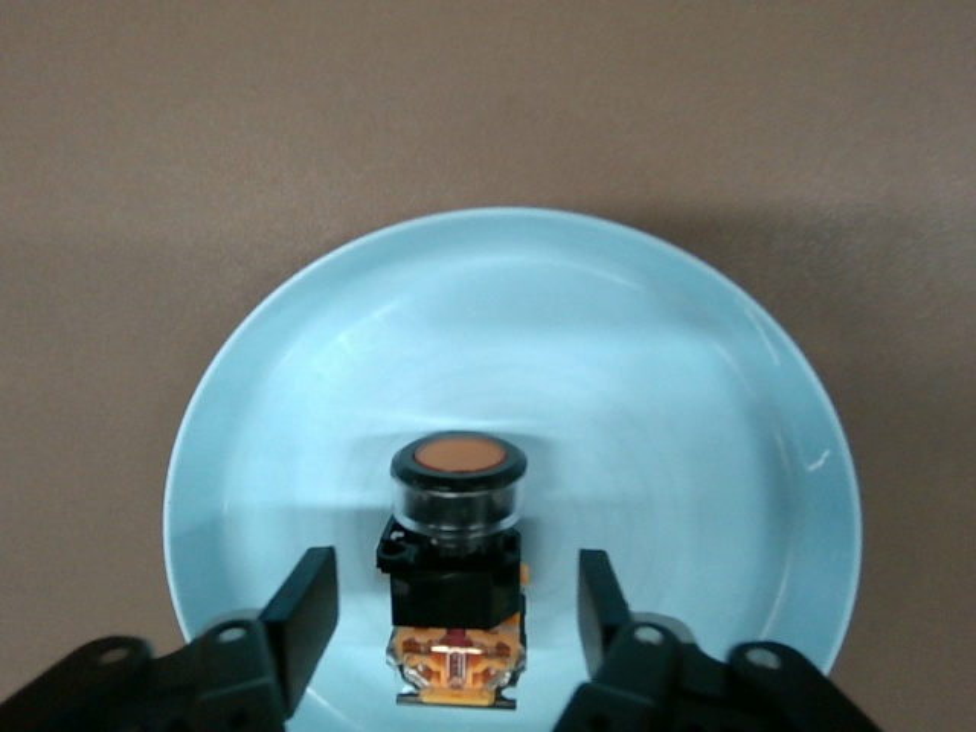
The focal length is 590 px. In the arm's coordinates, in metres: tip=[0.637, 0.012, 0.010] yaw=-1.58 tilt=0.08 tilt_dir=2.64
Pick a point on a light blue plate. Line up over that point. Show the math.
Light blue plate: at (610, 351)
Where the gripper would land: (455, 595)
Offset right in the image ~ 0.042 m
Offset up in the image ~ 0.067 m
Image right, in the arm's axes = (cos(yaw), sin(yaw)) = (cos(-1.58), sin(-1.58)) = (-0.009, -1.000)
Image up, in the arm's axes = (-sin(yaw), cos(yaw)) = (1.000, -0.009)
Move = offset right * image right + offset up * image up = 0.042 * (-0.009, -1.000) + 0.067 * (1.000, -0.009) = (0.067, -0.043) m
New position = tip + move = (0.637, 0.012) + (0.067, -0.043) = (0.704, -0.031) m
Length of the move = sqrt(0.067**2 + (-0.043)**2) = 0.080 m
Lined up already (within 0.02 m)? 0.080 >= 0.02, so no
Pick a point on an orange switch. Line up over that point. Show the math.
Orange switch: at (455, 526)
Where the gripper would land: (455, 595)
Offset right in the image ~ 0.003 m
Offset up in the image ~ 0.028 m
Image right, in the arm's axes = (cos(yaw), sin(yaw)) = (cos(-1.58), sin(-1.58)) = (-0.009, -1.000)
Image up, in the arm's axes = (-sin(yaw), cos(yaw)) = (1.000, -0.009)
Move = offset right * image right + offset up * image up = 0.003 * (-0.009, -1.000) + 0.028 * (1.000, -0.009) = (0.028, -0.003) m
New position = tip + move = (0.637, 0.012) + (0.028, -0.003) = (0.665, 0.009) m
Length of the move = sqrt(0.028**2 + (-0.003)**2) = 0.028 m
Lined up already (within 0.02 m)? 0.028 >= 0.02, so no
